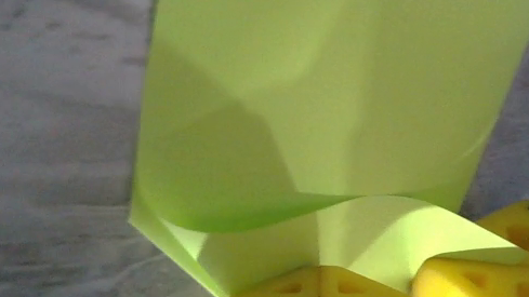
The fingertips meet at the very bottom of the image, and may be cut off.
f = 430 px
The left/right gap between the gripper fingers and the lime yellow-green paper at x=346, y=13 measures 5 millimeters to the right.
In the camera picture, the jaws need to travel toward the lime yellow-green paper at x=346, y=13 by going up.
